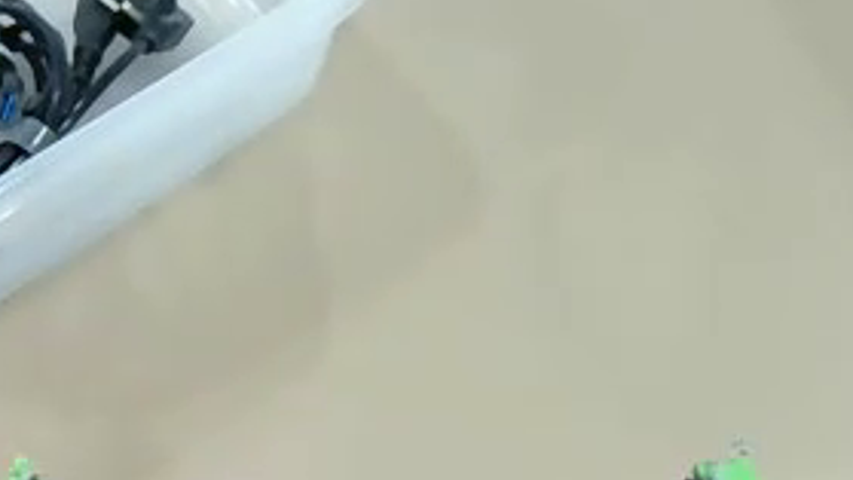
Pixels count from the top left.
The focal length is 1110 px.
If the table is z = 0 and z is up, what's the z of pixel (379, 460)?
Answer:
Its height is 0.0 cm.
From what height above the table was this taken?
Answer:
It's 47.1 cm up.
